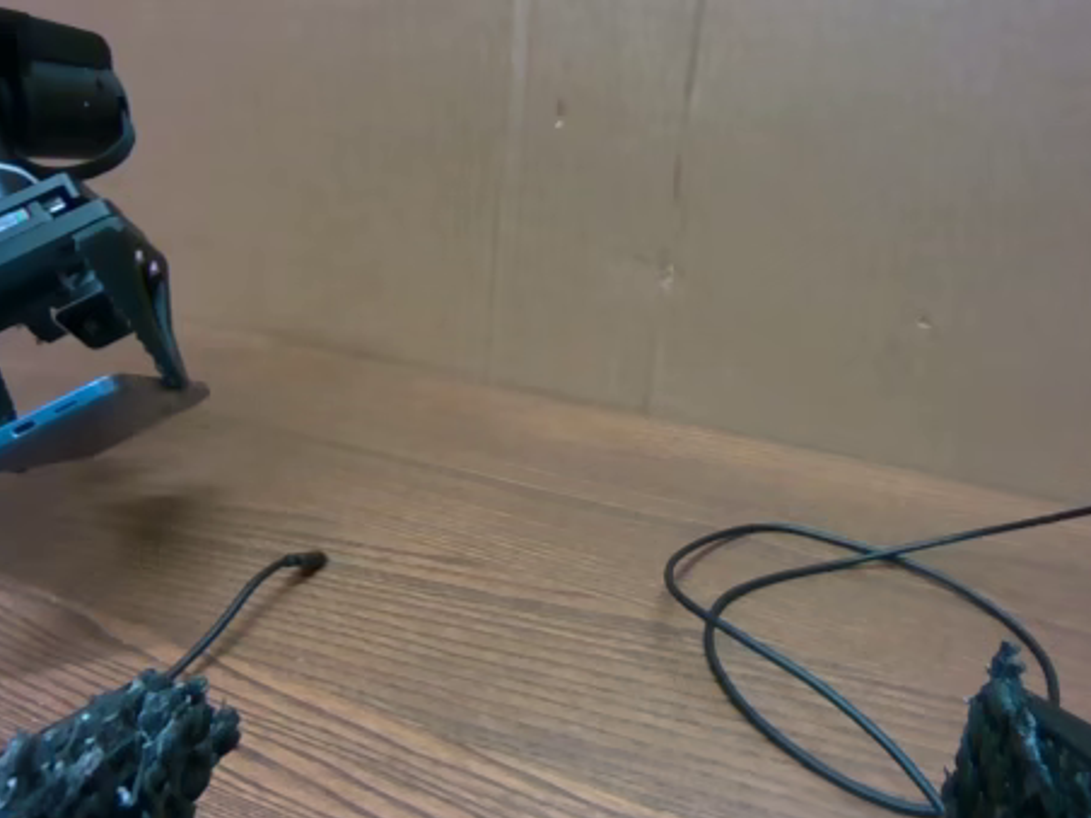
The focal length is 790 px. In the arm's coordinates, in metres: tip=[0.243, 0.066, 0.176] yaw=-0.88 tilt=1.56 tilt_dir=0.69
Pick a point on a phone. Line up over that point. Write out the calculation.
Phone: pixel (90, 421)
Where the gripper would land: below the picture
Offset right in the picture ≈ -0.204 m
Offset up in the picture ≈ 0.226 m
Picture right, in the arm's axes = (cos(yaw), sin(yaw)) = (cos(-0.88), sin(-0.88)) = (0.637, -0.771)
Picture up, in the arm's axes = (-sin(yaw), cos(yaw)) = (0.771, 0.637)
Move = offset right × picture right + offset up × picture up = -0.204 × (0.637, -0.771) + 0.226 × (0.771, 0.637) = (0.044, 0.301) m
Goal = tip + move = (0.243, 0.066) + (0.044, 0.301) = (0.287, 0.367) m
Length of the move = √(0.044² + 0.301²) = 0.304 m
Lined up before the move (within 0.02 m)? 0.304 ≥ 0.02, so no
